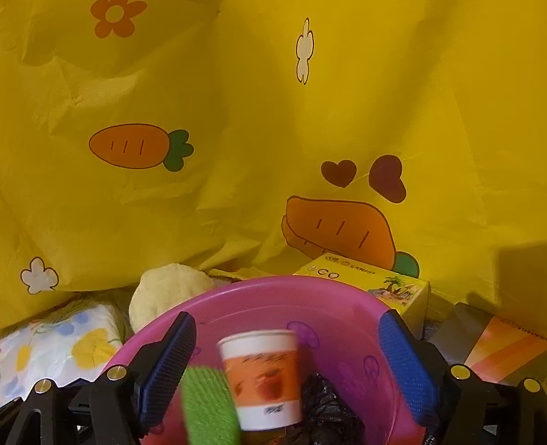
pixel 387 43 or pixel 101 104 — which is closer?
pixel 387 43

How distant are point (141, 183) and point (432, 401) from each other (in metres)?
0.462

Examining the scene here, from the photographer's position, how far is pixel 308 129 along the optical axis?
0.914 feet

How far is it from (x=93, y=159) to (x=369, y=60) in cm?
41.2

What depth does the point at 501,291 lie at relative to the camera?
0.186 metres

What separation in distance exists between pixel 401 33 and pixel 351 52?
5.0cm

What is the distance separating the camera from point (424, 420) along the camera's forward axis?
59mm

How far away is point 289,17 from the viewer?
9.61 inches

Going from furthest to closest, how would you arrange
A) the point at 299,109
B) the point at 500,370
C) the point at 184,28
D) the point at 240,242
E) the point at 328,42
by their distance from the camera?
the point at 240,242
the point at 184,28
the point at 299,109
the point at 328,42
the point at 500,370

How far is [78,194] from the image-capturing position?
14.40 inches

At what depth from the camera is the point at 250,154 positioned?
41.9 cm

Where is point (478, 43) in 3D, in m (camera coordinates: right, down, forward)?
(0.138, -0.129, 0.124)

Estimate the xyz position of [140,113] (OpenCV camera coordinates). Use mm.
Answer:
(-205, -171, 373)

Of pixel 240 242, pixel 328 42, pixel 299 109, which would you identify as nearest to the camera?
pixel 328 42

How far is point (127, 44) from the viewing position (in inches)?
12.32

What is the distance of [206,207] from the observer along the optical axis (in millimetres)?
470

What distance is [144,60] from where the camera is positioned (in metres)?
0.340

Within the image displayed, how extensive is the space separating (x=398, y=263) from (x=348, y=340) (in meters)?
0.122

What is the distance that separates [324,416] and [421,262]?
18.2cm

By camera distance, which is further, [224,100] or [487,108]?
[224,100]

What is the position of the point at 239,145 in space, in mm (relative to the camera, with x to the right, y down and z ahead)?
(-54, -121, 425)

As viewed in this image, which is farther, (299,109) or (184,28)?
(184,28)

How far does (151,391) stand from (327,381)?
0.744 feet
